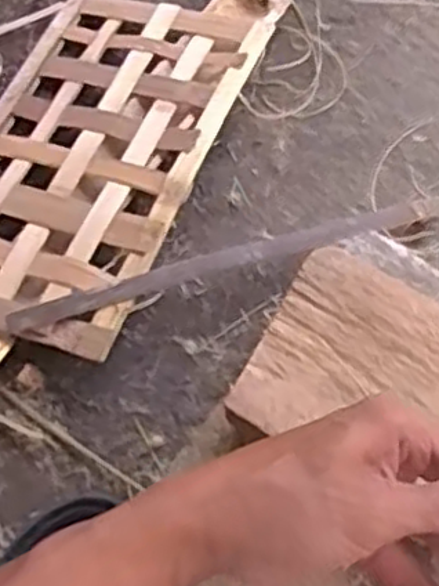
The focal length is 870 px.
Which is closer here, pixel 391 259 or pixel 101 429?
pixel 391 259

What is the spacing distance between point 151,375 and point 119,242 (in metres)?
0.11

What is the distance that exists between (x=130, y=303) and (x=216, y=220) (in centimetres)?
11.8

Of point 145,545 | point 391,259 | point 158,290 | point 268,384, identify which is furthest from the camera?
point 158,290

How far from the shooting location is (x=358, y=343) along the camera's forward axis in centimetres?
55.3

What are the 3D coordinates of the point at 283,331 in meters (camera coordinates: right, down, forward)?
(0.041, 0.023, 0.554)

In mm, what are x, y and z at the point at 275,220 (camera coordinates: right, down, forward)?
(50, -65, 773)

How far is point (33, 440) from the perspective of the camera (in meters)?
0.71

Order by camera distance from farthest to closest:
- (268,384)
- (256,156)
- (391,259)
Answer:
1. (256,156)
2. (391,259)
3. (268,384)

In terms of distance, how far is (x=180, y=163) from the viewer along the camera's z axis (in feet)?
2.42

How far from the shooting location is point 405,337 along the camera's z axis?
0.55 m

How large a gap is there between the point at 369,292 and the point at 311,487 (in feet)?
0.71

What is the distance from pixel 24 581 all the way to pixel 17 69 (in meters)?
0.60

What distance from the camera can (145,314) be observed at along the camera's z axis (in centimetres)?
74.1

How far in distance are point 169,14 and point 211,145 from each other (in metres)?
0.17

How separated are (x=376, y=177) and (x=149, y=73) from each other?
0.23 meters

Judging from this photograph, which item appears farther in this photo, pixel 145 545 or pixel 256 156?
pixel 256 156

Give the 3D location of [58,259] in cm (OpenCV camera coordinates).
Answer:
(-13.3, -2.9, 73.2)

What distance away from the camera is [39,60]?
843 mm

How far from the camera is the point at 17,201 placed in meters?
0.77

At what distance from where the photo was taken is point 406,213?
0.72 m

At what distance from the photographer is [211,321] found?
29.23 inches

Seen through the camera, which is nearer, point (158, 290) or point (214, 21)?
point (158, 290)
